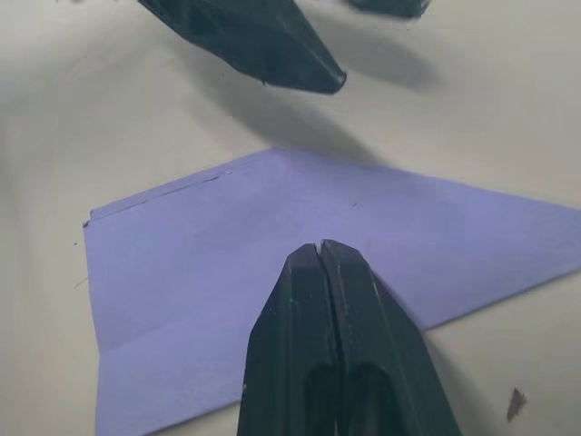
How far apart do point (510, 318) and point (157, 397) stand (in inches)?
3.49

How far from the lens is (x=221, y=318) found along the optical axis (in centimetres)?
9.8

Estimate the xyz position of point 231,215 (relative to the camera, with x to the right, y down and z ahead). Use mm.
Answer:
(-19, 0, 113)

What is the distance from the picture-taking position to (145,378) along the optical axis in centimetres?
9.2

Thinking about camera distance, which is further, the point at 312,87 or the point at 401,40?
the point at 401,40

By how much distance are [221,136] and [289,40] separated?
2.11 inches

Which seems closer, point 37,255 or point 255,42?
point 255,42

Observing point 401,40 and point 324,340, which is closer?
point 324,340

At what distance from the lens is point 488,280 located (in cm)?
8.9

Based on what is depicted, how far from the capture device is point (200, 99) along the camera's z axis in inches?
5.78

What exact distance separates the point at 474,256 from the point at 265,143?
0.259 feet

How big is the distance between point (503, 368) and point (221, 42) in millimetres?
107

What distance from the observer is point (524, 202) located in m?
0.099

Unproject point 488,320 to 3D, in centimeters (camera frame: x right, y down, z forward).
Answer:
(4.8, 2.5, 8.5)

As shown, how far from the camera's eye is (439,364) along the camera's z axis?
0.270ft

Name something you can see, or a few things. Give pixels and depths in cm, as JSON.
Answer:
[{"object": "wedge", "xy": [200, 244], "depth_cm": 11.0}]

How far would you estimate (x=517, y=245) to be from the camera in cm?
9.2

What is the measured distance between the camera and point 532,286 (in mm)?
86
